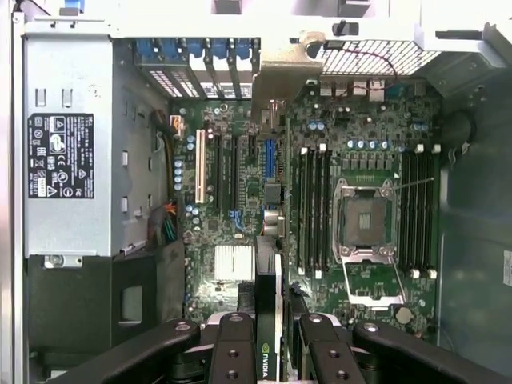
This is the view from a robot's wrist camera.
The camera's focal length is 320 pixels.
the black sticker width, estimated (millimetres) = 51
depth reading for the motherboard (millimetres) = 381
point-to-point distance the gpu at (269, 281)–the power supply at (104, 200) (millimetres) = 165
shallower of the power supply and the gpu = gpu
